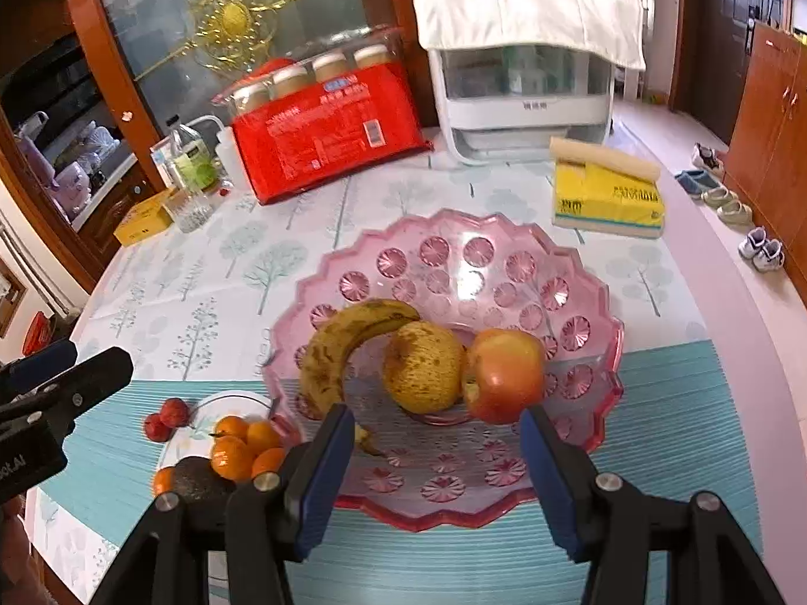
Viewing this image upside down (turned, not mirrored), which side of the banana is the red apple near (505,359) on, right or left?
left
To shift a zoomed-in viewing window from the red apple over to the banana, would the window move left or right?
left
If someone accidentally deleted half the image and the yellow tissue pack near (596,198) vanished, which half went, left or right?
right
